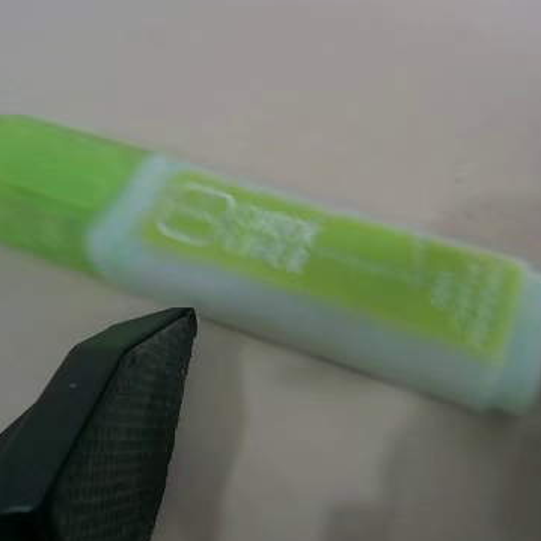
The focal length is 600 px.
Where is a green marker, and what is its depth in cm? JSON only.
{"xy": [446, 320], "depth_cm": 9.0}
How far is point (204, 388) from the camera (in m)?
0.10
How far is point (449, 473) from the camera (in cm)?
9.2
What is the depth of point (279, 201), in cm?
10.2
